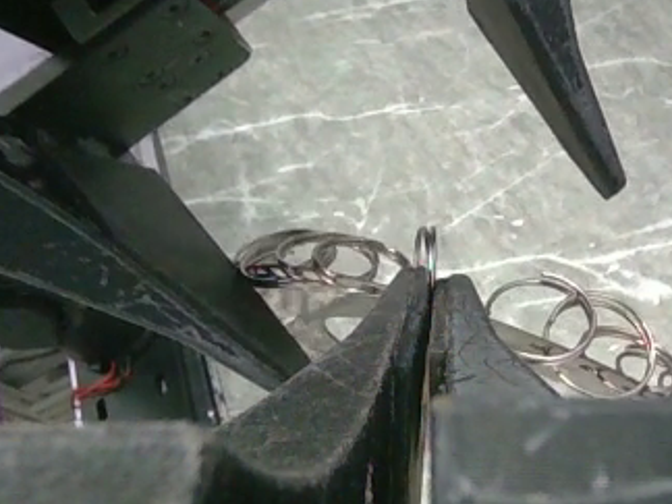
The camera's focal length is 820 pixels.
Range to the point at <148, 125>? approximately 19.8 cm
From this vantage point, how far off is the point at <28, 262>? approximately 15.2 cm
camera to the point at <521, 117> distance pls approximately 53.7 cm
Find the distance between the point at <521, 117> and the point at <563, 171>. approximately 5.3 cm
